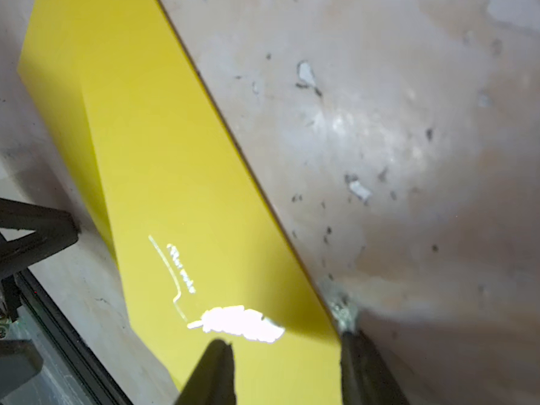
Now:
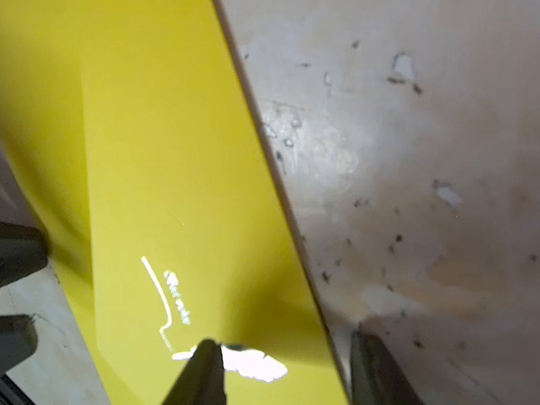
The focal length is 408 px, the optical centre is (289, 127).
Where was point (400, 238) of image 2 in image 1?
[330, 230]
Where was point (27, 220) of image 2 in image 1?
[86, 219]
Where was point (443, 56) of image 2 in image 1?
[331, 61]
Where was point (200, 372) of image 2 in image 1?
on the gripper
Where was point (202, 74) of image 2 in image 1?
[172, 91]
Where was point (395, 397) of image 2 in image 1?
on the gripper
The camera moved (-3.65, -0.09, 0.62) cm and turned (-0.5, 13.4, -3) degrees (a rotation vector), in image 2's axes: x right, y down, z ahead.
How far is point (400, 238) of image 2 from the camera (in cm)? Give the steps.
In image 1: (330, 230)
Lens distortion: small, but non-square pixels can throw off triangulation
Depth by eye ≈ 8.5 cm
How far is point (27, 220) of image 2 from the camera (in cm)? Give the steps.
In image 1: (86, 219)
Lens distortion: small, but non-square pixels can throw off triangulation
Depth by eye ≈ 15.5 cm
